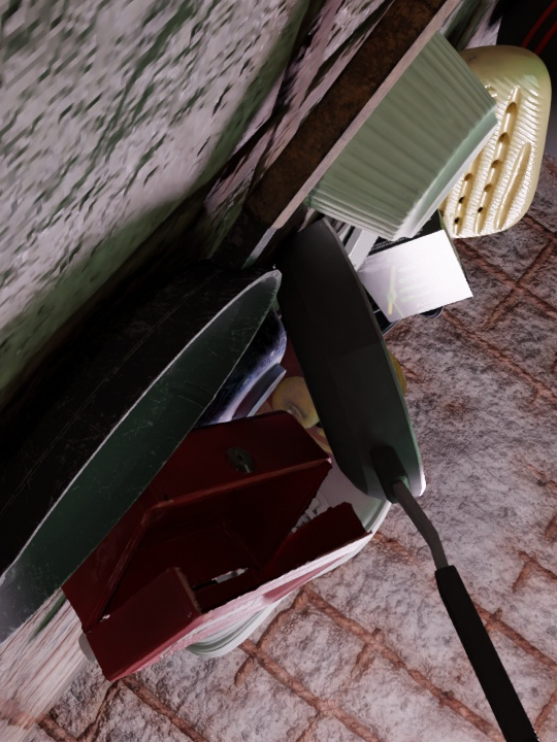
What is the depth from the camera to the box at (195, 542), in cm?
59.0
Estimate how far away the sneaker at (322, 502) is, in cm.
83.4
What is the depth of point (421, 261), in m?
0.809
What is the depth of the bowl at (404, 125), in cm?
51.3
